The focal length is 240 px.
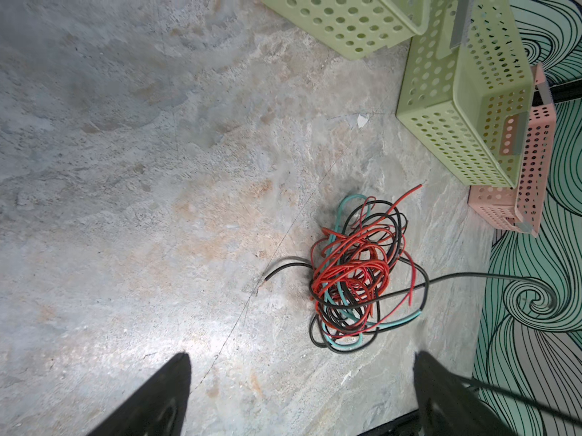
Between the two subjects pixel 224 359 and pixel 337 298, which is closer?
pixel 224 359

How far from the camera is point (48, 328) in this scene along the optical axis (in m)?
0.159

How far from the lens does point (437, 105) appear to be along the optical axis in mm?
296

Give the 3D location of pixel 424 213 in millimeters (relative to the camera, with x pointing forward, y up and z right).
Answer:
(414, 7, 231)

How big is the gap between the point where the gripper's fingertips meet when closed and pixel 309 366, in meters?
0.222

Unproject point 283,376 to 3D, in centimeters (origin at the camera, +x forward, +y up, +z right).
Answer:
(26.4, -16.2, -0.8)

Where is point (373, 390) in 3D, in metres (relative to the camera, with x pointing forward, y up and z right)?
(0.357, -0.242, 0.123)

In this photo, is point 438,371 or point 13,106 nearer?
point 438,371

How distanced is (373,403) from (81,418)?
0.354m

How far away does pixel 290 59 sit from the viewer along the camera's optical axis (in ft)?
0.818

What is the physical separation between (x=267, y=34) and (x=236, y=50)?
0.130 feet

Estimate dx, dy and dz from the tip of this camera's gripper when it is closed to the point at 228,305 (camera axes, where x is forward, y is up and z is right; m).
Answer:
(0.133, -0.022, -0.060)

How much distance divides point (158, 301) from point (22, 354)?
0.075 m

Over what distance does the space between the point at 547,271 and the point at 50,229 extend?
89.2 cm

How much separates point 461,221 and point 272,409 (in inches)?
19.05

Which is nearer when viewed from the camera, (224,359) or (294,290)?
(224,359)

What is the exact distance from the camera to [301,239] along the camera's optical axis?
269 millimetres

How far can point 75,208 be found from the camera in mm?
165

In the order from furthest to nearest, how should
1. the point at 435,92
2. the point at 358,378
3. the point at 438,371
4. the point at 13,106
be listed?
the point at 358,378
the point at 435,92
the point at 13,106
the point at 438,371

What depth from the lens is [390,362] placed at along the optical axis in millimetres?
380

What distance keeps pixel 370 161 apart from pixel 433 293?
288mm

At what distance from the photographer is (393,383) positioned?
1.273ft

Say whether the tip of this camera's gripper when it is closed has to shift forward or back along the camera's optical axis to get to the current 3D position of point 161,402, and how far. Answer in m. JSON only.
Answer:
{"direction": "back", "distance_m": 0.017}

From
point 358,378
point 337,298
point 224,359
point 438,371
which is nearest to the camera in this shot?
point 438,371

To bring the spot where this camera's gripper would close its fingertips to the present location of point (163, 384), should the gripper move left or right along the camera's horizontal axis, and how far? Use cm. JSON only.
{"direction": "left", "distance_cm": 4.3}

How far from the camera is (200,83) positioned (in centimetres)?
20.4

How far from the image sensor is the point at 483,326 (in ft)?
2.128
